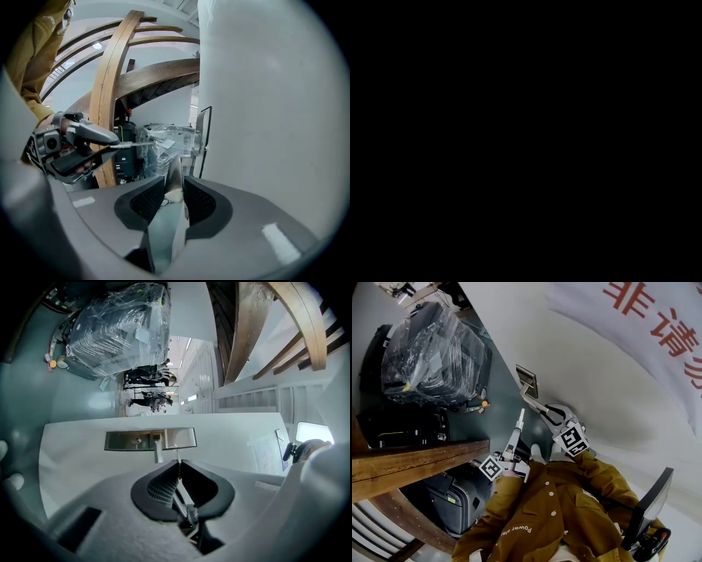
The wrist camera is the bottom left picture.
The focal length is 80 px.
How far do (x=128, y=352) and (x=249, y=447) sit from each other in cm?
100.1

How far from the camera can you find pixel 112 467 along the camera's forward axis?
218 mm

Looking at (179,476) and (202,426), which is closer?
(179,476)

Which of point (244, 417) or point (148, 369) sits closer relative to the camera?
point (244, 417)

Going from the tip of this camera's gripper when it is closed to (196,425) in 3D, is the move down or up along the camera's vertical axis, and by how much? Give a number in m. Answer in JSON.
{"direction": "up", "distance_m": 0.034}

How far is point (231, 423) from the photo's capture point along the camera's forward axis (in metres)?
0.322

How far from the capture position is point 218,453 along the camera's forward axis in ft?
0.884

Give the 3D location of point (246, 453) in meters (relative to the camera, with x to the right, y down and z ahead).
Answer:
(0.302, 0.140, 0.273)

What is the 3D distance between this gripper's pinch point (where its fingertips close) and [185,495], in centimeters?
21.0

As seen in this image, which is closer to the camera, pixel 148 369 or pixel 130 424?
pixel 130 424

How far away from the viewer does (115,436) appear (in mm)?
252

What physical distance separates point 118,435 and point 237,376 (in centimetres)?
155.3

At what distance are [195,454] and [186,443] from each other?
49 mm

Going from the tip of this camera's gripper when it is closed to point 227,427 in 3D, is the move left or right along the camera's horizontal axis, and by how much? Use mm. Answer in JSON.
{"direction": "right", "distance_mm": 211}

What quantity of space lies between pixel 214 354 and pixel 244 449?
7.182 ft

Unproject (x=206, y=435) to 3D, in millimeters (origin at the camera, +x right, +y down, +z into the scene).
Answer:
(114, 55, 292)

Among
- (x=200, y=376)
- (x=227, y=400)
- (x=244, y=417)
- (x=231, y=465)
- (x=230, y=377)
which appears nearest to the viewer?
(x=231, y=465)

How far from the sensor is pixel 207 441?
0.284 meters

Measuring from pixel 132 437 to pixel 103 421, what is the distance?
15.8cm

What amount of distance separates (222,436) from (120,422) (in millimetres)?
390

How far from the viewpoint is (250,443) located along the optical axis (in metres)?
0.291

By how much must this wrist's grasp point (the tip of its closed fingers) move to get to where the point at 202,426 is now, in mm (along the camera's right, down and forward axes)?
(95, -30, 194)

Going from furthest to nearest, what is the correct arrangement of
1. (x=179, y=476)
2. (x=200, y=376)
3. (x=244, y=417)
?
(x=200, y=376) > (x=244, y=417) > (x=179, y=476)

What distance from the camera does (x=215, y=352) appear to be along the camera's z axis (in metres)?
1.531

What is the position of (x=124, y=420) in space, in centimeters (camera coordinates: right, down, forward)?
(-18.8, -0.1, 28.2)

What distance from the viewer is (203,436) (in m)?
0.288

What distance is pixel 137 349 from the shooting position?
1.636 feet
